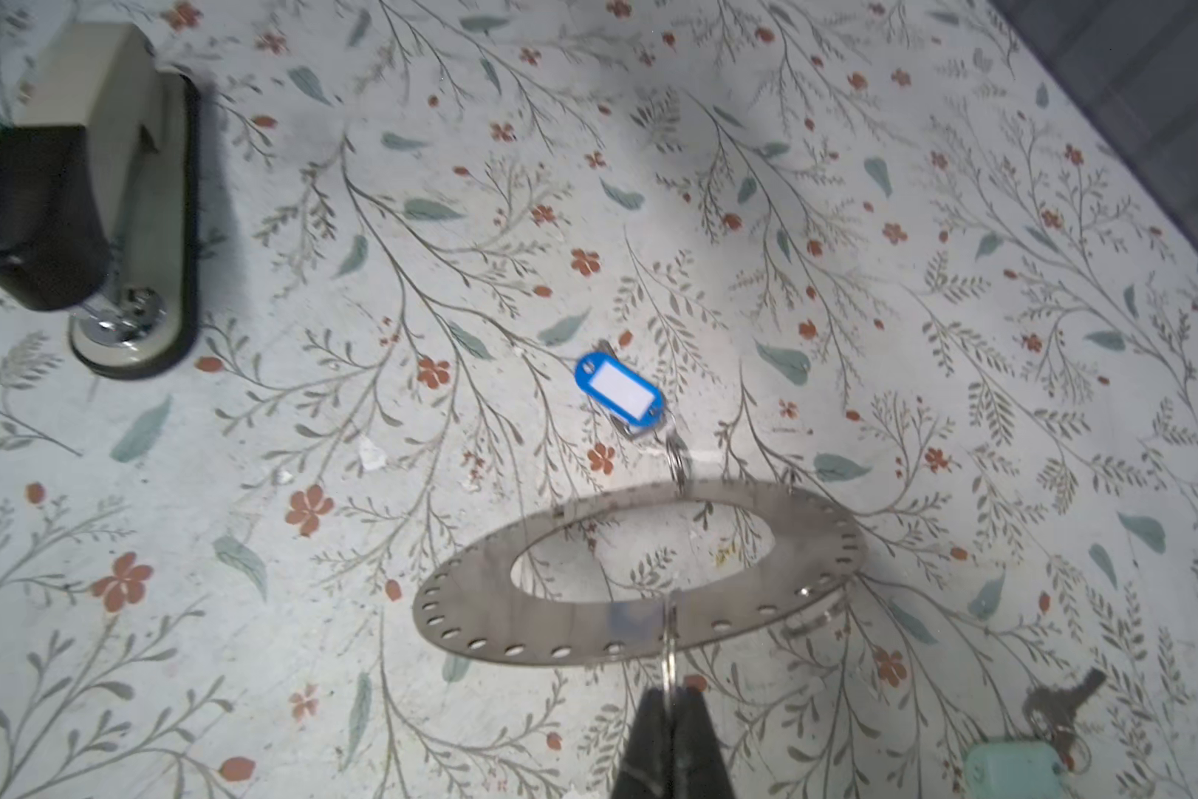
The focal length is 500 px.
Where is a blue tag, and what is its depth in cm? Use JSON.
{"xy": [623, 392], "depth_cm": 24.0}
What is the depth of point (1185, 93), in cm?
38.2
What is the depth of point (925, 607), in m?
0.24
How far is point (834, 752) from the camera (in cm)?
21.6
